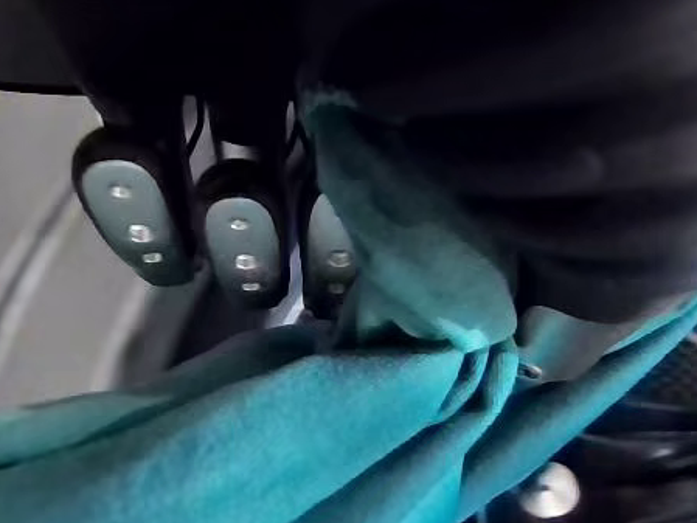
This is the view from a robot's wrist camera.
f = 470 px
From the camera, how far is pixel column 280, row 253?
103 millimeters

Camera distance of pixel column 225, row 176?
94 millimeters

Pixel column 69, row 19 is how far from the camera?
73 millimeters

How far would I have to move to get from pixel column 69, row 286 to pixel column 280, row 253 in a straight line?
139 millimeters

Which of these is closer to the viewer: pixel column 360, row 159 or pixel column 69, row 286?
pixel column 360, row 159

